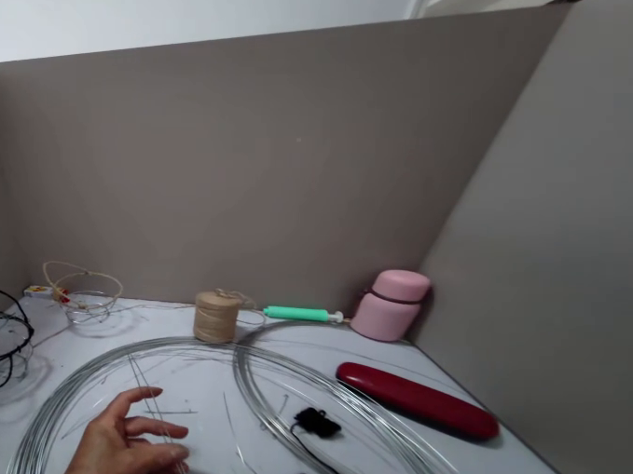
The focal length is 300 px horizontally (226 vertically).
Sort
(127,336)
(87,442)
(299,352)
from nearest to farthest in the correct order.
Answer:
(87,442) → (127,336) → (299,352)

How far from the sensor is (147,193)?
0.87 metres

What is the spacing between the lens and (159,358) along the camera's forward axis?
1.415 ft

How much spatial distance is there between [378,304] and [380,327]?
0.06 meters

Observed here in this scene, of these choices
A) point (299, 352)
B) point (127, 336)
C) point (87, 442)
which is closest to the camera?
point (87, 442)

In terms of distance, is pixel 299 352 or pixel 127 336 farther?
pixel 299 352

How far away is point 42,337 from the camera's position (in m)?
0.38

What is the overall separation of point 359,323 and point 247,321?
206 mm

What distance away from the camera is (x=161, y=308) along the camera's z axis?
1.938ft

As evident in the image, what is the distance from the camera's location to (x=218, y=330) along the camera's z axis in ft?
1.68

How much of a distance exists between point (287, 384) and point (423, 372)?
0.24 m

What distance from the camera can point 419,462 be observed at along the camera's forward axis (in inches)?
16.96

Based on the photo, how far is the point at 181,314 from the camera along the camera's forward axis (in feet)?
1.94

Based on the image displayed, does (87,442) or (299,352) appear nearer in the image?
(87,442)

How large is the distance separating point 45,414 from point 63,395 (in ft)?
0.12

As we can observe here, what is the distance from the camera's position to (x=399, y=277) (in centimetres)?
67.0

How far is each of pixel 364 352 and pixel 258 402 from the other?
263 mm

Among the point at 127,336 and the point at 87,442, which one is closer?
the point at 87,442

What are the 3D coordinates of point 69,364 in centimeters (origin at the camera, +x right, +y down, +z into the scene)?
(-33.6, 27.0, 34.2)

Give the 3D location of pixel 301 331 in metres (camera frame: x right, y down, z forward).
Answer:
(-0.016, 0.245, 0.657)

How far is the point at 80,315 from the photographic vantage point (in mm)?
470

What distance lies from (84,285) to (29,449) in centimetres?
49.8

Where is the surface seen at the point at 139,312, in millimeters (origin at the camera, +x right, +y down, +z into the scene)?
(-324, 211, 554)
